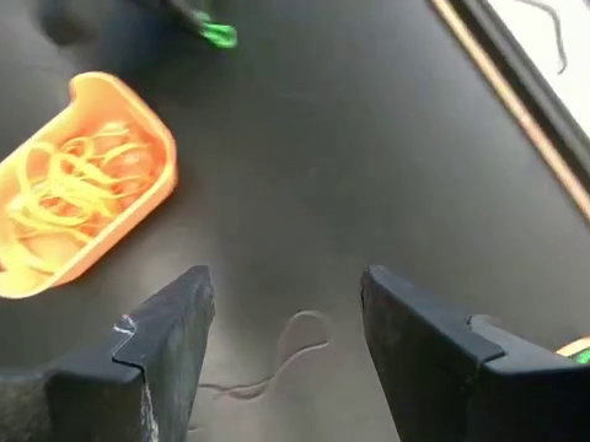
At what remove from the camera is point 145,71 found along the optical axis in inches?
13.33

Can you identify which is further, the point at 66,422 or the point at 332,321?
the point at 332,321

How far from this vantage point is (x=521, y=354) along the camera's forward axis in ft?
0.212

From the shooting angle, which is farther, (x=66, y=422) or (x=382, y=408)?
(x=382, y=408)

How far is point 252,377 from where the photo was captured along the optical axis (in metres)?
0.308

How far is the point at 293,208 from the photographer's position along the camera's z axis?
332 mm

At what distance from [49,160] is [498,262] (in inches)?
14.57

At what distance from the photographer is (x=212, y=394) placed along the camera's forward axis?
303mm

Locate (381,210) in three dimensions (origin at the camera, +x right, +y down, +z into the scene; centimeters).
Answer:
(7.1, -0.9, 33.9)

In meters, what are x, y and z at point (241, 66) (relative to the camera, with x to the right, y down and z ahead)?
(-0.048, -0.136, 0.348)

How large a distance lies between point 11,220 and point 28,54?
156 millimetres

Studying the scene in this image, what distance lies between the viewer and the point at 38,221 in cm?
28.9

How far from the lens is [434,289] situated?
33.2 centimetres

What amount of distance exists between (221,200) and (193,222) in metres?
0.030

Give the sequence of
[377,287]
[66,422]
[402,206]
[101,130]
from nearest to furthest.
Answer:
[66,422] → [377,287] → [101,130] → [402,206]

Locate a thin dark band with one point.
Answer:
(282, 356)

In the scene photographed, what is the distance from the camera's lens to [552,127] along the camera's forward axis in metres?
0.362
